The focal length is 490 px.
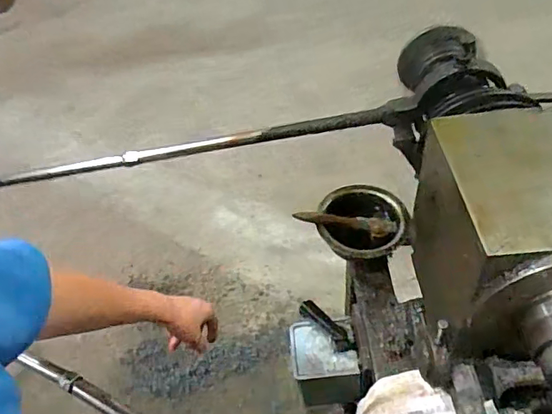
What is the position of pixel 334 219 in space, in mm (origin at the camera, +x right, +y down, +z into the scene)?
(86, 19, 733)

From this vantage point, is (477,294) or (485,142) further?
(485,142)

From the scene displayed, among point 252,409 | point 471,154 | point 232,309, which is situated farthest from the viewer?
point 232,309

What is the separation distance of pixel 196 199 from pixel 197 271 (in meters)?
0.275

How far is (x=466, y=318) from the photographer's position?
43.9 cm

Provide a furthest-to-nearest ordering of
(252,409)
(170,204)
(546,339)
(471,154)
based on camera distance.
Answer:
(170,204) → (252,409) → (471,154) → (546,339)

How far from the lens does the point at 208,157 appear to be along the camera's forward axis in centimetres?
183.4

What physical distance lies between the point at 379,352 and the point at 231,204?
4.014 feet

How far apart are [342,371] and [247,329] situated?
833 mm

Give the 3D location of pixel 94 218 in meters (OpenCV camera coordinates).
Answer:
(-0.682, 0.043, 1.857)

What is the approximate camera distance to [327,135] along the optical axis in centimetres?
174.7

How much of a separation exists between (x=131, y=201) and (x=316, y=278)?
737mm

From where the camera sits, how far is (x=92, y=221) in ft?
6.088

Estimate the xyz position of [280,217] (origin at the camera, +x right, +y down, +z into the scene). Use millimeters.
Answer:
(15, 37, 1786)

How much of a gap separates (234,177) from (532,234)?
1493 millimetres

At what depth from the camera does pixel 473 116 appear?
48.8 centimetres

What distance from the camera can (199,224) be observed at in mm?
1798

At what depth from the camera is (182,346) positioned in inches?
55.97

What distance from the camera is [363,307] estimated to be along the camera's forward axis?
70.3 cm

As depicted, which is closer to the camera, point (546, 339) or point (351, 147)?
point (546, 339)

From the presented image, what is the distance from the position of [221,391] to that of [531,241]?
1.187 meters

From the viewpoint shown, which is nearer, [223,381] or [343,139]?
[223,381]

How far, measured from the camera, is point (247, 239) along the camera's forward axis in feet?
5.740
